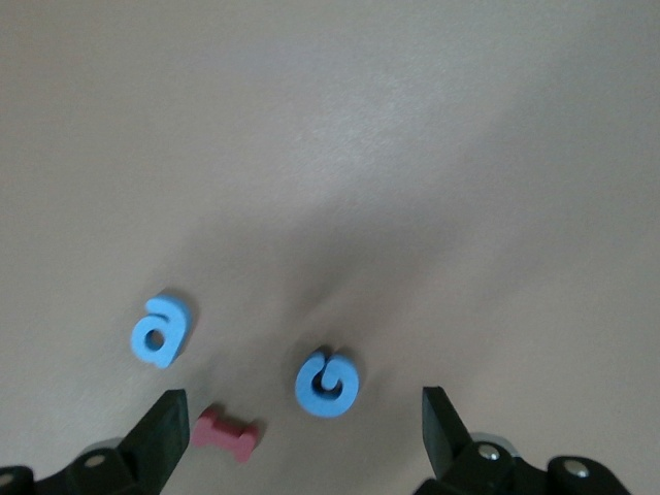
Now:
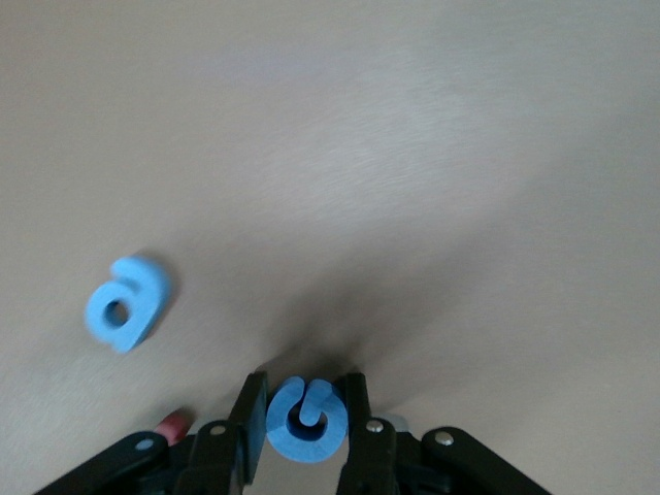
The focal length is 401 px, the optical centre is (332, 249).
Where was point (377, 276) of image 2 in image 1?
[349, 285]
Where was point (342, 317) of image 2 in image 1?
[326, 318]
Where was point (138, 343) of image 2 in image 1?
[174, 359]
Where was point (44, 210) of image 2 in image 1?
[87, 268]
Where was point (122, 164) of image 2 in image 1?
[141, 225]
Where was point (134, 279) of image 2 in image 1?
[164, 313]
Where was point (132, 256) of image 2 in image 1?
[160, 294]
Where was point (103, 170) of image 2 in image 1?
[128, 232]
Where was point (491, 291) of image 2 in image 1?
[436, 284]
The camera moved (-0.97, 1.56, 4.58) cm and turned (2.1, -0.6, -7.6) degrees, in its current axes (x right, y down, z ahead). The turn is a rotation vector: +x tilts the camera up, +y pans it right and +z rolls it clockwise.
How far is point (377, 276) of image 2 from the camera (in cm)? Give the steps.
Match in image 1: (349, 285)
Lens distortion: small
With the camera's turn undone = (349, 285) rotated by (-2.1, 0.6, 7.6) degrees = (347, 302)
Parallax in x = 347 - 377 = -30 px
Pixels from centre = 347 - 332 = 15 px
Depth = (focal length * move right - pixels from centre * move ahead) / parallax = (401 * (-0.97) - 15 * 4.58) / (-30) = (-388.97 - 68.7) / (-30) = -457.67 / (-30) = 15.3 cm
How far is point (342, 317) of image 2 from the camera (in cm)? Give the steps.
Match in image 1: (326, 318)
Lens distortion: small
With the camera's turn undone = (326, 318) rotated by (-2.1, 0.6, 7.6) degrees = (320, 332)
Parallax in x = 320 - 342 = -22 px
Pixels from centre = 320 - 332 = -12 px
Depth = (focal length * move right - pixels from centre * move ahead) / parallax = (401 * (-0.97) - (-12) * 4.58) / (-22) = (-388.97 - (-54.96)) / (-22) = -334.01 / (-22) = 15.2 cm
